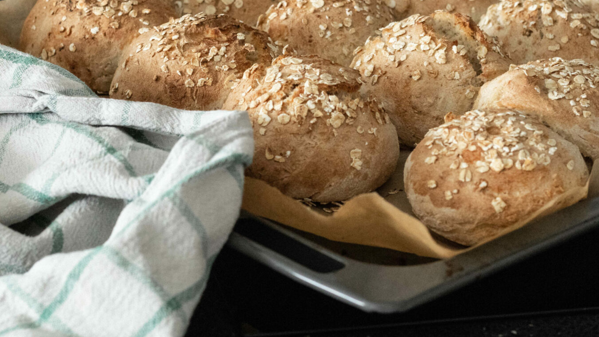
the bread roll at (490, 175) z-depth ... 571 millimeters
point (179, 274) observed depth ... 513 millimeters
camera-to-point (320, 202) distance ... 620 millimeters
point (353, 103) depth from viewpoint ... 613 millimeters
measured distance the bread roll at (490, 175) to point (179, 274) ... 159 millimeters
range to point (281, 327) ... 538 millimeters
